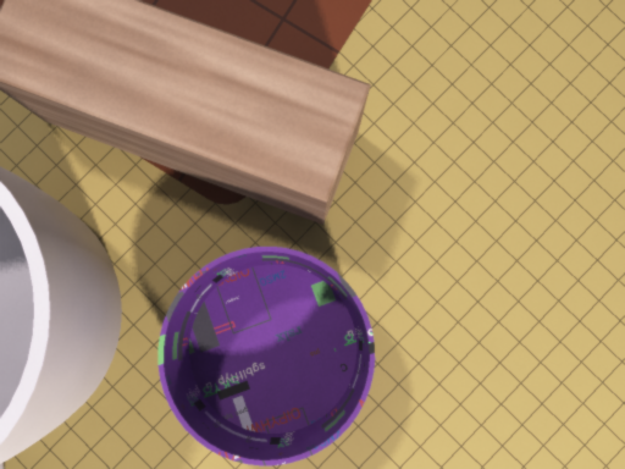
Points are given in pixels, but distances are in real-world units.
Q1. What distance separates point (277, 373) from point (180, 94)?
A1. 10 cm.

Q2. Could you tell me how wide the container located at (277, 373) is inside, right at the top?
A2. 6 cm.

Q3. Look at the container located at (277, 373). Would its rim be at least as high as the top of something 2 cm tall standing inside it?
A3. Yes.

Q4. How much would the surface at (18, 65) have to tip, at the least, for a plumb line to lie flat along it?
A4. 90°.

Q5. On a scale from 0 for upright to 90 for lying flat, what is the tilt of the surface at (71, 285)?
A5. 0°.

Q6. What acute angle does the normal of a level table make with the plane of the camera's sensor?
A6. 85°.

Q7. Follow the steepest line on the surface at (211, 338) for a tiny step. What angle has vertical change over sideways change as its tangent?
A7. 0°.

